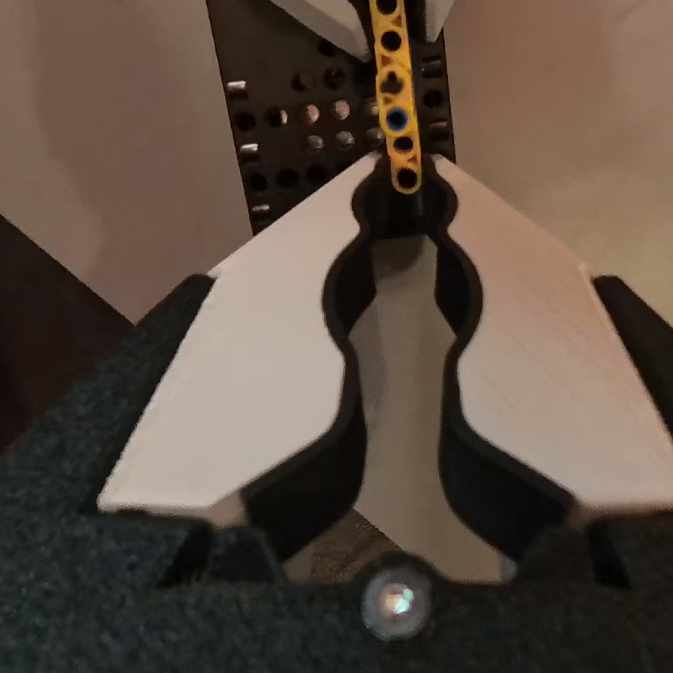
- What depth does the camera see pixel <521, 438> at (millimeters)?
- Pixel <521, 438> lies at roughly 72 millimeters from the camera.
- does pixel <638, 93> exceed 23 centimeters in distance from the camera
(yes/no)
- No.
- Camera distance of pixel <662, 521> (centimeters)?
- From the lens, pixel <662, 521> is about 6.4 centimeters away.
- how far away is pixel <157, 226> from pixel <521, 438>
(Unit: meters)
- From pixel <521, 438> to pixel <157, 226> it is 0.151 meters.
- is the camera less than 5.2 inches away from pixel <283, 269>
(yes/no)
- Yes.
